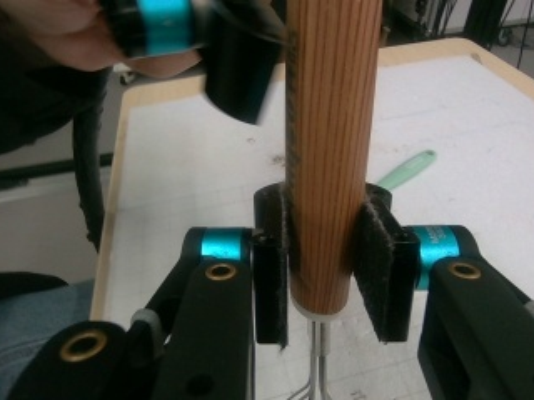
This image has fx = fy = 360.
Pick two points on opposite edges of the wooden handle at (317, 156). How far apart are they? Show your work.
Physical size ~ 1.8 cm
Endpoints: (287, 156), (366, 157)
Apparent size = sqrt((366 - 287)**2 + (157 - 156)**2) = 79 px
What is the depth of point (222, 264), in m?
0.07
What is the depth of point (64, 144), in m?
1.54
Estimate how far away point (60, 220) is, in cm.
121.7
